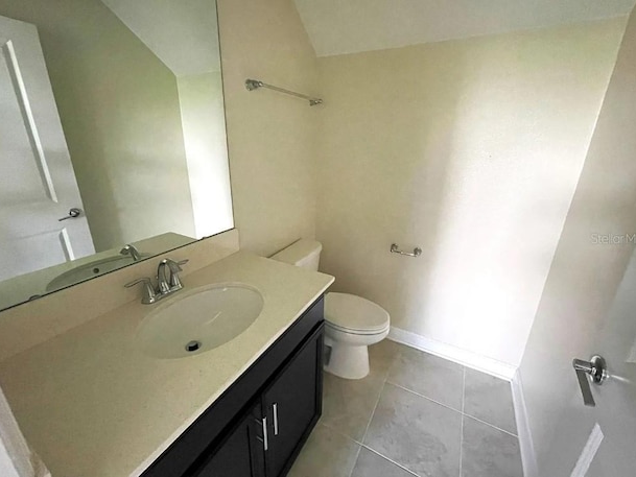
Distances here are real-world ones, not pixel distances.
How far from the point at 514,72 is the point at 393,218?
98 cm

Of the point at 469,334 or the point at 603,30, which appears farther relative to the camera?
the point at 469,334

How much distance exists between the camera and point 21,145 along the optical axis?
2.53ft

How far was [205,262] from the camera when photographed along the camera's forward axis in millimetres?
1309

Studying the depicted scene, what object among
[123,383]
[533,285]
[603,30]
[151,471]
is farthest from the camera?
[533,285]

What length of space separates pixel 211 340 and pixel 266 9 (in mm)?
1570

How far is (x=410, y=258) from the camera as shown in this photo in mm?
1936

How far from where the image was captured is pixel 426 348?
2.06 metres

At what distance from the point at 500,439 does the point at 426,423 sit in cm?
37

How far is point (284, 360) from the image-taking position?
1.01 metres

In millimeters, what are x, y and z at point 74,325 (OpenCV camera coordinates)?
(-774, 276, 876)

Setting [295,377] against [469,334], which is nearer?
[295,377]

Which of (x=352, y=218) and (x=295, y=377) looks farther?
(x=352, y=218)

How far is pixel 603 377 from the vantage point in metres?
0.63

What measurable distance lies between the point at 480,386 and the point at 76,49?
2.52 m

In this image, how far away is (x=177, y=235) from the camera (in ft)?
3.95

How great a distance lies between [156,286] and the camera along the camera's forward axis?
3.50 feet

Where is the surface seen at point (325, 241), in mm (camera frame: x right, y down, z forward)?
(58, 25, 2223)

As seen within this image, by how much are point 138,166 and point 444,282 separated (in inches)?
72.1

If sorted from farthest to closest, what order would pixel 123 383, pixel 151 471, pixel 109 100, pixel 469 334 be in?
pixel 469 334 > pixel 109 100 > pixel 123 383 > pixel 151 471

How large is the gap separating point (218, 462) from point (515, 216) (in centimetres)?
175

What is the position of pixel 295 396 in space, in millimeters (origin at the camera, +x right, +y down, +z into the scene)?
(-95, 651, 1142)

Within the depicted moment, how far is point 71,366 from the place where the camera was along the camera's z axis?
28.7 inches
